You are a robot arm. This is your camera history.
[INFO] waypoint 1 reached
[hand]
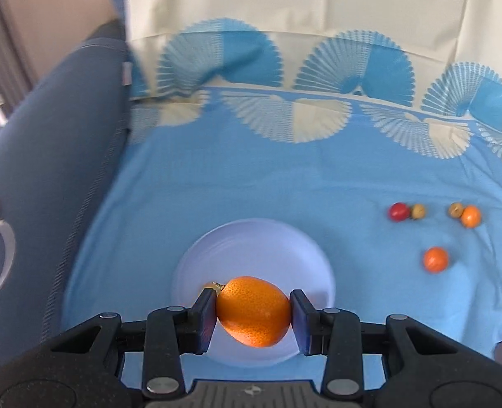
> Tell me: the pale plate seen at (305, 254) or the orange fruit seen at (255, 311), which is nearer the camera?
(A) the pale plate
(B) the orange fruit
B
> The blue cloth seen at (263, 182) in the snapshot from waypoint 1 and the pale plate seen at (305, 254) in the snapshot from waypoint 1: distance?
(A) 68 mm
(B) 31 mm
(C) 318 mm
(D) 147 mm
D
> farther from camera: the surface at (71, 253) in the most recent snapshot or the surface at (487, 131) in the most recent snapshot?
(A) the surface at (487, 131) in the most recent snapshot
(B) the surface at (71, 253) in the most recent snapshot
A
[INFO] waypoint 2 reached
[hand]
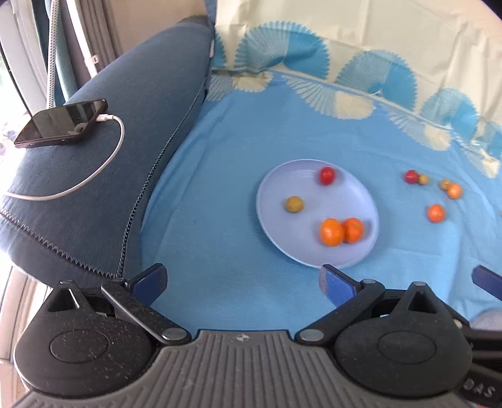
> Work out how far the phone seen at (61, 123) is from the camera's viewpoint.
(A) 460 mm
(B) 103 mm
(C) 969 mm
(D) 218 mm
D
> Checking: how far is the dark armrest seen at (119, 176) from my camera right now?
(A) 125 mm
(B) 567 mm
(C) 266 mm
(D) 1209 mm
C
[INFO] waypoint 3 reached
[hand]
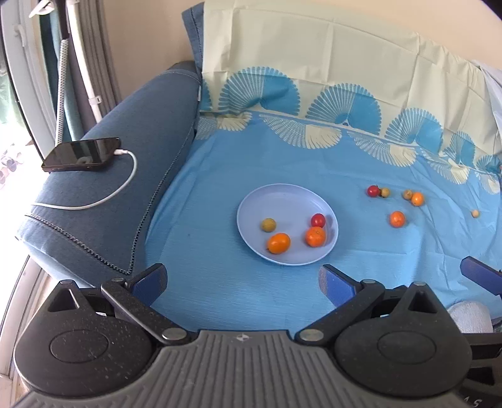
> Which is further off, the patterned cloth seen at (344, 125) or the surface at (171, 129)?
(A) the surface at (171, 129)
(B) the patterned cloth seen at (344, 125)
B
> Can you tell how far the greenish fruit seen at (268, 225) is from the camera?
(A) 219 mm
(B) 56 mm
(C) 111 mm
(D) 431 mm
D
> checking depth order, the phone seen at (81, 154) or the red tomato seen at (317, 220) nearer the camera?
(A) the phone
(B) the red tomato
A
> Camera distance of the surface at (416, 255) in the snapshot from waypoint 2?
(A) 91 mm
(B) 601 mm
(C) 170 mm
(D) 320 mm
D
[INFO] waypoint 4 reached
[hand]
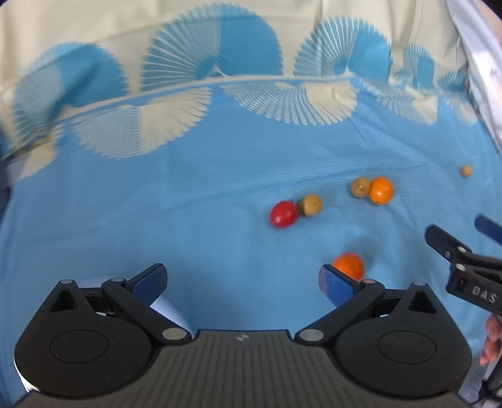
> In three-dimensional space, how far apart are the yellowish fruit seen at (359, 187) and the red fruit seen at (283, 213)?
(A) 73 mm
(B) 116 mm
B
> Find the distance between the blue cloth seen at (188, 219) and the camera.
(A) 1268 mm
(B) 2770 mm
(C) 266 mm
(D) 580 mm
C
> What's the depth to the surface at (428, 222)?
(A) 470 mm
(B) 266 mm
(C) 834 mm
B
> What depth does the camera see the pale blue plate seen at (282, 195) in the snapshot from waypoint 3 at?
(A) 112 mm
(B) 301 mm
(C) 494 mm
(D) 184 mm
C
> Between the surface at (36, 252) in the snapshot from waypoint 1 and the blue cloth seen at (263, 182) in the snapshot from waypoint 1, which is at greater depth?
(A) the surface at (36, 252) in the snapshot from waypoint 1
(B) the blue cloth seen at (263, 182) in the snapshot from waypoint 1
B
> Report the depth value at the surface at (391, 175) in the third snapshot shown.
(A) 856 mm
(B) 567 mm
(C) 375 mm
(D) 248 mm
B
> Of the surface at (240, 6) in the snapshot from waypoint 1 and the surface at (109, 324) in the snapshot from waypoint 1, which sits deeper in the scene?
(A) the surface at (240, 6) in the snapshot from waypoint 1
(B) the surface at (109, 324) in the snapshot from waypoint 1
A
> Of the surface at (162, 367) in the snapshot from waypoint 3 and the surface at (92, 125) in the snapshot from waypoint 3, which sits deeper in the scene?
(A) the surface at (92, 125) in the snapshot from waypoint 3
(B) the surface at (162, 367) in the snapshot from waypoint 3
A
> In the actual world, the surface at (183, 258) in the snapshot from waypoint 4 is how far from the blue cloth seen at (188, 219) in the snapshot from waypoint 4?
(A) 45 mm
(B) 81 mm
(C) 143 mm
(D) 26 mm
A
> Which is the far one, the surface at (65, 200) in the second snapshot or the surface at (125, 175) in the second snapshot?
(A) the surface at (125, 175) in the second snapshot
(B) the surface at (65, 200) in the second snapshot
A
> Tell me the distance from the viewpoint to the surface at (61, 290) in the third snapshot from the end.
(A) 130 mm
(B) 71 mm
B
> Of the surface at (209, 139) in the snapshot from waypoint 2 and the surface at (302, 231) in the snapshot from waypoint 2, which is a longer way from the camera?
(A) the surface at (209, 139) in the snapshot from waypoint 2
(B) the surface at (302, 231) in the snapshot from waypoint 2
A
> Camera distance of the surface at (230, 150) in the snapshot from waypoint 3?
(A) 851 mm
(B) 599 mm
B
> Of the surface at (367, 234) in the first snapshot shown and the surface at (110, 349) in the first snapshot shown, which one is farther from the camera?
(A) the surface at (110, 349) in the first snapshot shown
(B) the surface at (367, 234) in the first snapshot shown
B
